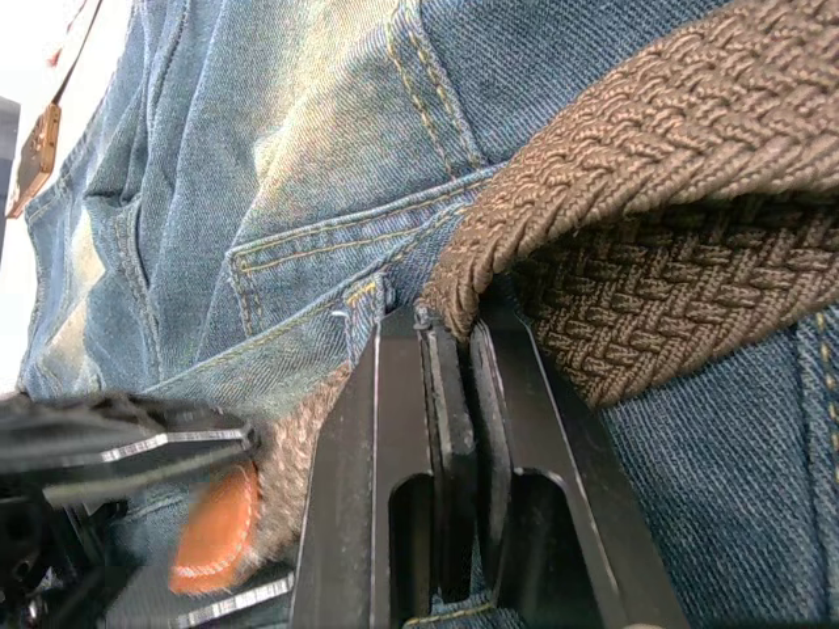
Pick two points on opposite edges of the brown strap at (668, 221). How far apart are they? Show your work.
Actual size ≈ 4.3 cm
Edges: (598, 84), (733, 349)
Apparent size = √((733 - 598)² + (349 - 84)²) = 297 px
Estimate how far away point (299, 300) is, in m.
0.137
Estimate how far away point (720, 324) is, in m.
0.073
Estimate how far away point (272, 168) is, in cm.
14.6
